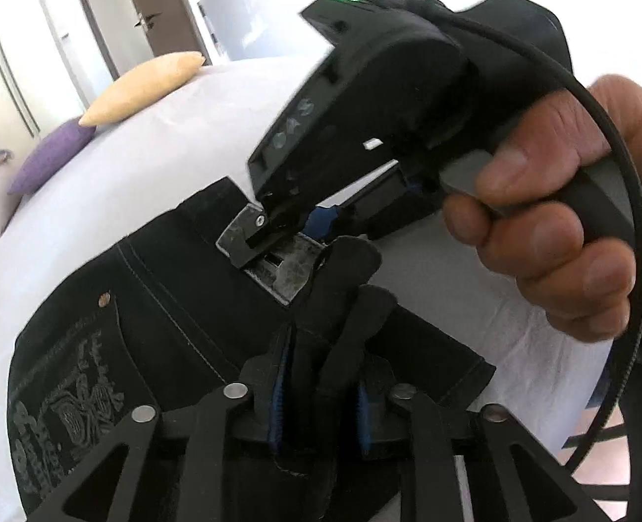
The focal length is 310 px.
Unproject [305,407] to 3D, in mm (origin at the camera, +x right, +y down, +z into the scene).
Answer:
(-5, 48, 92)

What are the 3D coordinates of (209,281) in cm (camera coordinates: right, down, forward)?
(-6.9, 1.3, 18.3)

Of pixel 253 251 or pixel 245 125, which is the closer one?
pixel 253 251

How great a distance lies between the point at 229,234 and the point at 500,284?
16.8 centimetres

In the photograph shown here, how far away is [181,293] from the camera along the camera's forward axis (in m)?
0.181

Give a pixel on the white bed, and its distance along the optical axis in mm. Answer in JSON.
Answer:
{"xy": [129, 182], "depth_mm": 386}

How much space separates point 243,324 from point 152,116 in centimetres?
74.9

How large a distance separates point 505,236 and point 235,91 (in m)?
0.593

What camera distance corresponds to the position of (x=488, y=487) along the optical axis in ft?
0.150

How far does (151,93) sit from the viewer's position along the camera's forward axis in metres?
0.734

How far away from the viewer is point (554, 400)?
0.326ft

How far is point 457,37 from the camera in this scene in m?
0.080

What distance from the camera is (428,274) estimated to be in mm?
165

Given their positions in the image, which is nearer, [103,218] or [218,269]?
[218,269]

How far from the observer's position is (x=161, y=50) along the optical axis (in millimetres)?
2041

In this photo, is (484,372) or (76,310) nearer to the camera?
(484,372)

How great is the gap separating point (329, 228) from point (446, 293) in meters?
0.076

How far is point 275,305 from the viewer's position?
16.7cm

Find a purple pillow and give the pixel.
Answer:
(50, 158)

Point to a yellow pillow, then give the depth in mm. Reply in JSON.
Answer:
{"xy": [144, 86], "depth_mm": 710}
